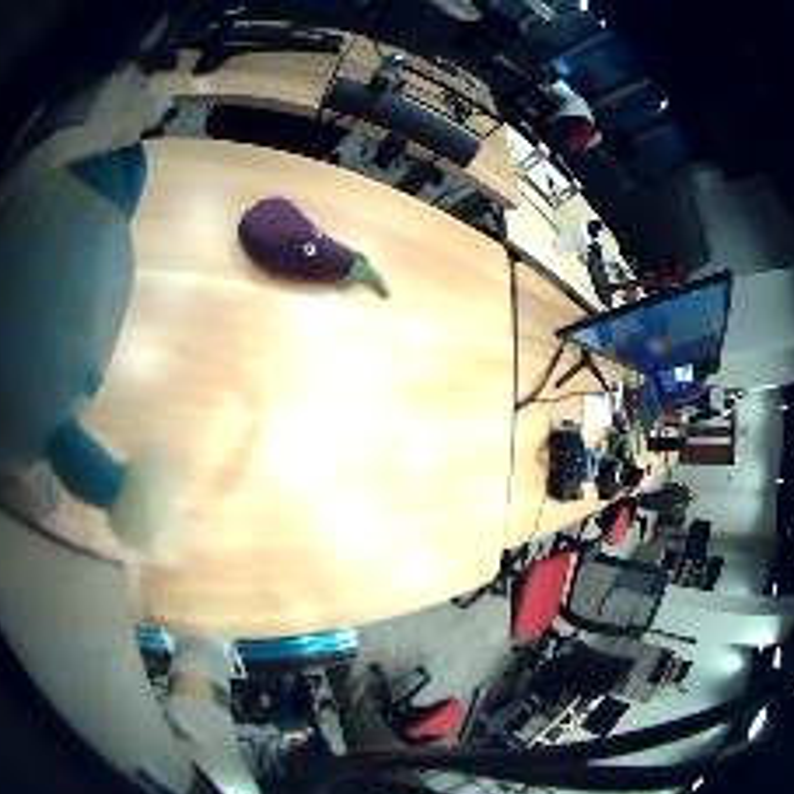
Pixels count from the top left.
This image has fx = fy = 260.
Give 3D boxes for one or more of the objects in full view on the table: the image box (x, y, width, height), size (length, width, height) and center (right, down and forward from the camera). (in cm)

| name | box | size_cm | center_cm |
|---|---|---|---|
| purple eggplant | [238, 196, 150, 101] | [20.2, 7.7, 6.8] | [-11.0, -17.1, 30.0] |

